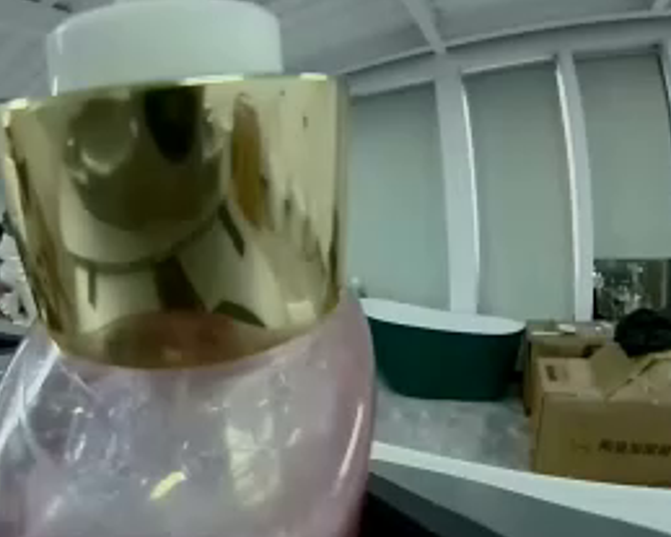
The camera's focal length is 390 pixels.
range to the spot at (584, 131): 2.82 metres.
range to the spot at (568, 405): 1.73 metres.
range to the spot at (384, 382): 3.20 metres.
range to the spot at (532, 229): 3.15 metres.
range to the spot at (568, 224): 3.03 metres.
